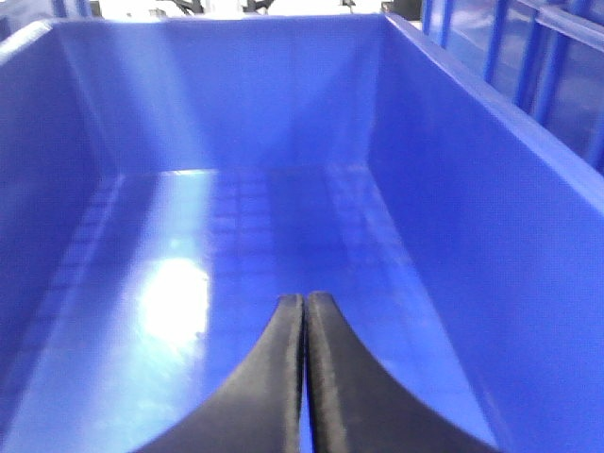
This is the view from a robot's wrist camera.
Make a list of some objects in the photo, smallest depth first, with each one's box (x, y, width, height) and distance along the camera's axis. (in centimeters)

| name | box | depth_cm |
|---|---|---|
| blue plastic bin | [424, 0, 180, 172] | 51.3 |
| blue plastic bin | [0, 15, 604, 438] | 52.2 |

